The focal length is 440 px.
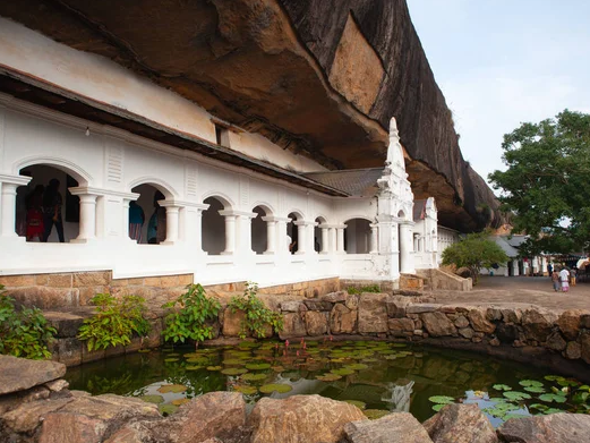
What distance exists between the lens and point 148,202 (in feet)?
42.0

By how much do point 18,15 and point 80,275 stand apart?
521cm

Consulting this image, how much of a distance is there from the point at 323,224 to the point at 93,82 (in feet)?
31.3

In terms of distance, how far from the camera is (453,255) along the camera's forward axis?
23.0 m

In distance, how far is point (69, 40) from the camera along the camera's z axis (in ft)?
31.5

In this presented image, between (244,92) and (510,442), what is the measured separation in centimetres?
1165

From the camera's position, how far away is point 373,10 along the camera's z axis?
45.5 ft

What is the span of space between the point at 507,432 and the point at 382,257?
43.7 ft

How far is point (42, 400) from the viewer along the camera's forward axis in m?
3.54

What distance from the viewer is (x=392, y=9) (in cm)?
1502

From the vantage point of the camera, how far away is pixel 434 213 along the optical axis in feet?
85.6

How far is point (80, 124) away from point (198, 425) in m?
6.71

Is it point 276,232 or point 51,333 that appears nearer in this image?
point 51,333

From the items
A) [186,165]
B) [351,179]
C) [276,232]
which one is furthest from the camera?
[351,179]

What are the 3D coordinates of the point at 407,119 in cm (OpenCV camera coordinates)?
(500, -454, 1953)

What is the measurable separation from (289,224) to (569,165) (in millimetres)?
13897

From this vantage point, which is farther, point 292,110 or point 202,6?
point 292,110

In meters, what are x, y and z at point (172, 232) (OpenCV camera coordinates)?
(-2.81, 0.26, 10.27)

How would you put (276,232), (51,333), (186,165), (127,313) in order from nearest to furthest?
(51,333), (127,313), (186,165), (276,232)

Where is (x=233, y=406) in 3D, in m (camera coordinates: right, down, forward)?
(-0.46, 1.39, 3.34)

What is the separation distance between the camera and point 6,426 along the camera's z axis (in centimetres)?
324

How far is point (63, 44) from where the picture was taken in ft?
31.9

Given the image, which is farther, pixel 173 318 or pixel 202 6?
pixel 202 6
